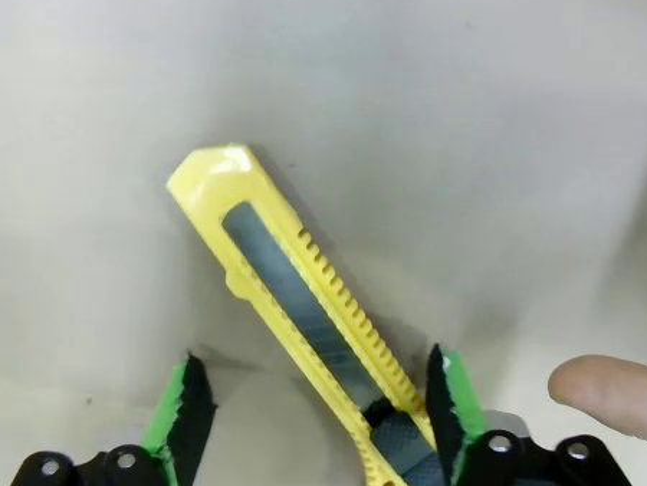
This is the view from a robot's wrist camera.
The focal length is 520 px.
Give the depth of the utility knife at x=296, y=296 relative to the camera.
I'd say 14.1 centimetres.

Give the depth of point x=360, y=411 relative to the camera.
I'd say 15.4 centimetres.

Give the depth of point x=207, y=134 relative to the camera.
I'd say 13.2 centimetres.

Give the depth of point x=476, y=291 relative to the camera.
I'd say 15.4 centimetres.

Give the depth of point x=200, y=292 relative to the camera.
I'd say 14.5 centimetres.

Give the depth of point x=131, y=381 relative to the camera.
I'd say 15.1 centimetres.

